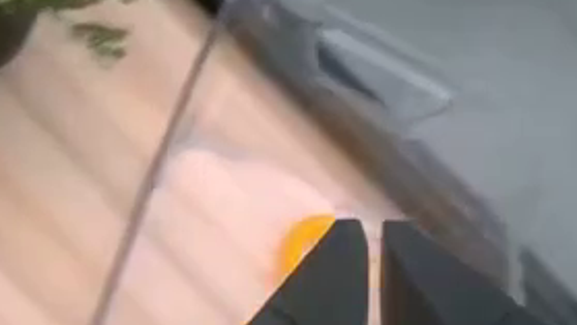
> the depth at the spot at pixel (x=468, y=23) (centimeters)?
213.1 centimeters
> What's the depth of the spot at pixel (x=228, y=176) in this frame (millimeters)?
354 millimeters
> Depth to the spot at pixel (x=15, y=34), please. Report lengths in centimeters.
30.8 centimeters
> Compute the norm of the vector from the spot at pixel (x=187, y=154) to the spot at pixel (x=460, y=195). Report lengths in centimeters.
16.8 centimeters
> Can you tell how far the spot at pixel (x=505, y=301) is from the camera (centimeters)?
7.6 centimeters
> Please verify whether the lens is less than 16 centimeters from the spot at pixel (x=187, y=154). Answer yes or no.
No
